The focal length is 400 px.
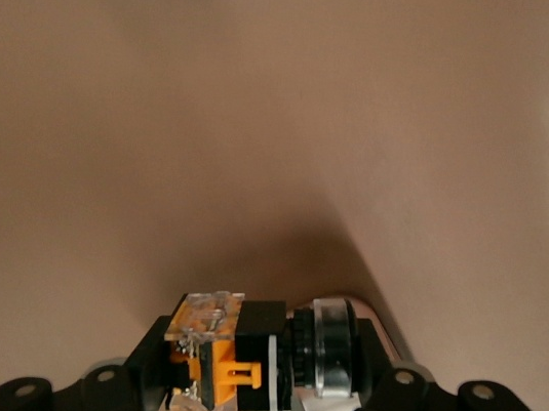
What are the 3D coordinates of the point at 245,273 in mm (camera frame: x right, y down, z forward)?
(-30, 72, 424)

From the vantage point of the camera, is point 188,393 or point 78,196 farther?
point 78,196

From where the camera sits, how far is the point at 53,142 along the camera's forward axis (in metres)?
0.360

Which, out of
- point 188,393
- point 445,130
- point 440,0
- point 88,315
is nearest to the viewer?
point 188,393

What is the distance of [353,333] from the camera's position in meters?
0.137

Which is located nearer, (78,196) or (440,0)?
(440,0)

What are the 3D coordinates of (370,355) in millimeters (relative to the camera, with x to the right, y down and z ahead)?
(31, 48, 127)

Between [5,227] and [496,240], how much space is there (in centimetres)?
49.7

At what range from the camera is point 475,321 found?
455 millimetres

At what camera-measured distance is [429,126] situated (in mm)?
353

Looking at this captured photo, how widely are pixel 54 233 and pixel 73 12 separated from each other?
0.209 meters

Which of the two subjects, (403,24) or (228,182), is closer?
(403,24)

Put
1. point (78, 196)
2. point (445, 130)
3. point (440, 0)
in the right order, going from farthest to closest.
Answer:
point (78, 196) > point (445, 130) > point (440, 0)

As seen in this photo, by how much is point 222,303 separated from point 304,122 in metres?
0.234

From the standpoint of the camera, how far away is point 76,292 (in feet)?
1.428

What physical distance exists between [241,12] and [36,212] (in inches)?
10.69

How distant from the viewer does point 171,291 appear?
17.13 inches

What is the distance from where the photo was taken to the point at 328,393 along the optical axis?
0.445ft

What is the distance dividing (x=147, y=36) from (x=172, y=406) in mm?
283

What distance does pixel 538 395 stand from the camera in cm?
51.4

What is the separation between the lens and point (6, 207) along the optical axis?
389mm

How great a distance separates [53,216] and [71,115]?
0.352ft

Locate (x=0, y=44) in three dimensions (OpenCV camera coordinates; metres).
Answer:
(-0.220, -0.130, 0.323)
